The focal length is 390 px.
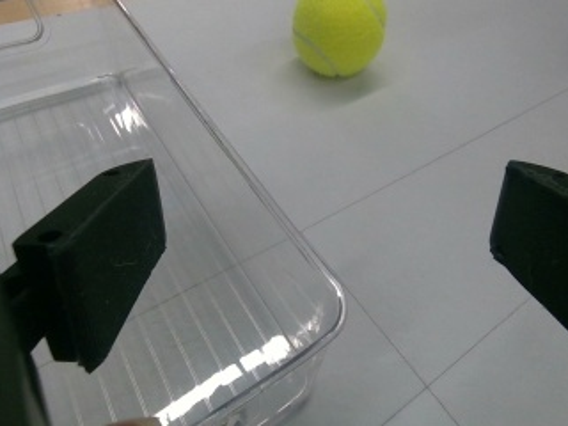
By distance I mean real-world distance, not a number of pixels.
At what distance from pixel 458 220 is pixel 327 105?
0.117 meters

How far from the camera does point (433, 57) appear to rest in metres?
0.309

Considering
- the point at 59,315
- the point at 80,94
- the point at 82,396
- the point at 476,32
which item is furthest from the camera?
the point at 476,32

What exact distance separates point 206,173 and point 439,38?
0.819 feet

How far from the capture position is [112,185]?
0.081 m

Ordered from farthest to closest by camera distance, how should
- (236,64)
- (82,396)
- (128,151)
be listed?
(236,64), (128,151), (82,396)

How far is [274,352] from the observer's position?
15.9 cm

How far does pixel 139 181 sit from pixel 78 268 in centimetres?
2.7

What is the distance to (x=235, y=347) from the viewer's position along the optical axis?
160 mm

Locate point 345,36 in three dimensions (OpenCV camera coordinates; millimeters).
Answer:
(40, -114, 244)

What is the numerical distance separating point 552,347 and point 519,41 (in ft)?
0.955

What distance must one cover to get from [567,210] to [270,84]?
0.234 meters

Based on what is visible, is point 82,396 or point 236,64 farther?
point 236,64

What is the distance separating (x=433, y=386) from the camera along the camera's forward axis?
0.152m

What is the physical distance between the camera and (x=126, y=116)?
0.823 feet

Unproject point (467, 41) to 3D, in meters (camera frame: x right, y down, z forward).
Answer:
(0.162, -0.151, 0.329)

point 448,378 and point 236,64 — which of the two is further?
point 236,64

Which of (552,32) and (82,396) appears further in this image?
(552,32)

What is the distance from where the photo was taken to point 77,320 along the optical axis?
6.8 cm

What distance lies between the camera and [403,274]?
18.4 cm

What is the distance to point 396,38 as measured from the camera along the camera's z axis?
32.7 centimetres

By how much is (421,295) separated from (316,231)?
2.33 inches

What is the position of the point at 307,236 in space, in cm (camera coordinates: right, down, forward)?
(1.2, 1.2, 19.4)
